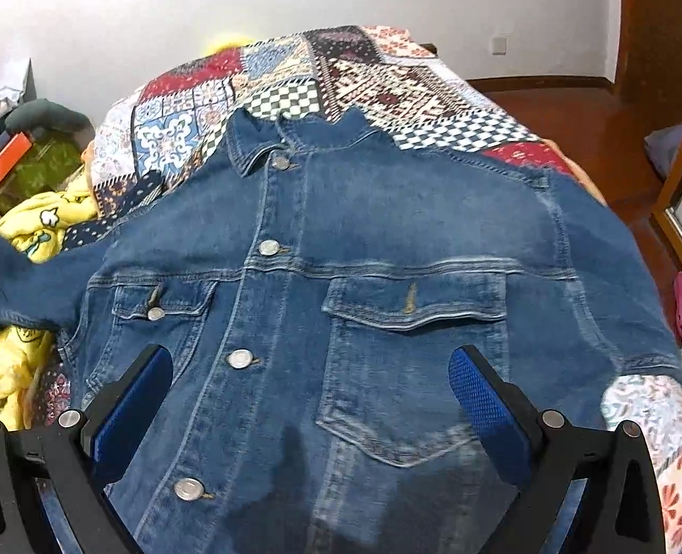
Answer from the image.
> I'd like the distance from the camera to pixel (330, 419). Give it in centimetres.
17.9
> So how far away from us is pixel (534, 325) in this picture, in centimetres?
19.7
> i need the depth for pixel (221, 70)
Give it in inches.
21.4
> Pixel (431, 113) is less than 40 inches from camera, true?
yes
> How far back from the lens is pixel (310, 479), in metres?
0.147
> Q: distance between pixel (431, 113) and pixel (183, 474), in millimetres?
509
